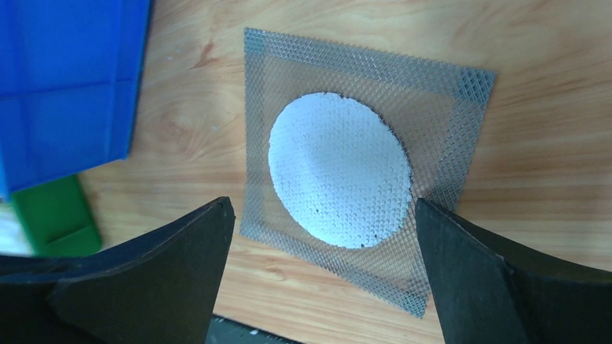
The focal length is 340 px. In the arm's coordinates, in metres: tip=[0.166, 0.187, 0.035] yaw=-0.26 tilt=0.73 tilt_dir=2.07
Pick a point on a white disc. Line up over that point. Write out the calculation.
White disc: pixel (340, 167)
Where the gripper would land: (344, 185)
Offset right in the image ≈ -0.003 m
Offset up in the image ≈ 0.010 m
Image right, in the arm's axes = (cos(yaw), sin(yaw)) = (cos(-0.26), sin(-0.26)) = (0.966, -0.257)
Image up, in the arm's axes = (-sin(yaw), cos(yaw)) = (0.257, 0.966)
Move = offset right * image right + offset up * image up = -0.003 * (0.966, -0.257) + 0.010 * (0.257, 0.966) = (0.000, 0.010) m
Goal = tip + move = (0.166, 0.187) + (0.000, 0.010) = (0.166, 0.197) m
Length of the move = sqrt(0.000^2 + 0.010^2) = 0.010 m
Lined up before moving (within 0.02 m)? 0.010 < 0.02, so yes
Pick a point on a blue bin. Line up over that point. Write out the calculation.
Blue bin: pixel (72, 21)
Where the gripper would land: (344, 185)
Offset right in the image ≈ -0.143 m
Offset up in the image ≈ 0.081 m
Image right, in the arm's axes = (cos(yaw), sin(yaw)) = (cos(-0.26), sin(-0.26)) = (0.966, -0.257)
Image up, in the arm's axes = (-sin(yaw), cos(yaw)) = (0.257, 0.966)
Move = offset right * image right + offset up * image up = -0.143 * (0.966, -0.257) + 0.081 * (0.257, 0.966) = (-0.117, 0.115) m
Goal = tip + move = (0.166, 0.187) + (-0.117, 0.115) = (0.049, 0.302) m
Length of the move = sqrt((-0.117)^2 + 0.115^2) = 0.164 m
Lined up before moving (within 0.02 m)? 0.164 >= 0.02, so no
